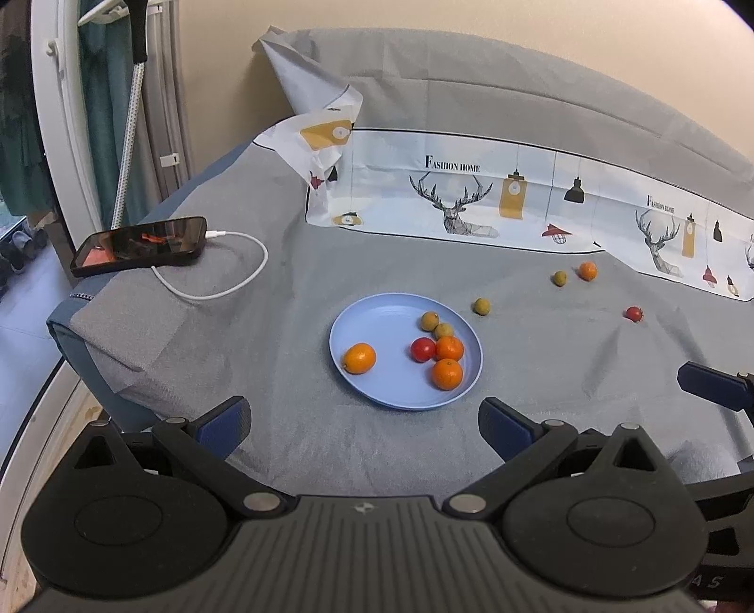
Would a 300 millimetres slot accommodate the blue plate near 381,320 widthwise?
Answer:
Yes.
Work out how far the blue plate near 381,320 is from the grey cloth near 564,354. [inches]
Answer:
Around 11.0 inches, point to point.
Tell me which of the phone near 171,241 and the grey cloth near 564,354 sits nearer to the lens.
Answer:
The phone is the nearer one.
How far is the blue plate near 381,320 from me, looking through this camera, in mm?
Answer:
I'd estimate 482 millimetres.
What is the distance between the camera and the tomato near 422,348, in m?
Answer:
Close to 0.428 metres.
